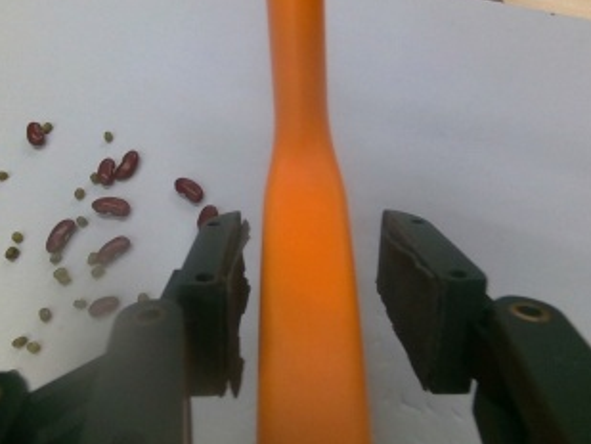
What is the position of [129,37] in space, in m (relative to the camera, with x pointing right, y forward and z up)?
(-0.100, 0.242, 0.111)

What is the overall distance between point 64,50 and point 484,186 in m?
0.244

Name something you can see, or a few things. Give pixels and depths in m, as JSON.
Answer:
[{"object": "brush handle", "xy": [305, 278], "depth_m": 0.078}]

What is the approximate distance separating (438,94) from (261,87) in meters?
0.089

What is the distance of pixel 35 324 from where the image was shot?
0.530 feet

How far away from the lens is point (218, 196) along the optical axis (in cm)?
18.6

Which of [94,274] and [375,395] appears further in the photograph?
[94,274]

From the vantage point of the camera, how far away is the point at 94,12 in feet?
0.841

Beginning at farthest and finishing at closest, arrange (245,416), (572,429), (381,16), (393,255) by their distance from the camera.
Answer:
(381,16)
(245,416)
(393,255)
(572,429)

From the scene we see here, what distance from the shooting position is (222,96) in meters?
0.215

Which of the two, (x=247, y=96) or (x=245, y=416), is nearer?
(x=245, y=416)

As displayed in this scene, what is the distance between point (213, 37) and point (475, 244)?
0.180 meters

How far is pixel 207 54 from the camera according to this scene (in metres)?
0.231

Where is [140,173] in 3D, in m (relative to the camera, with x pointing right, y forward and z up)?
(-0.074, 0.194, 0.023)

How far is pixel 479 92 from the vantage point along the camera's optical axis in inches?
8.16

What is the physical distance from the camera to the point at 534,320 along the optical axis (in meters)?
0.067

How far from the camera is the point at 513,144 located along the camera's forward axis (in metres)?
0.192

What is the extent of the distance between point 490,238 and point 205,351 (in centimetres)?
13.7
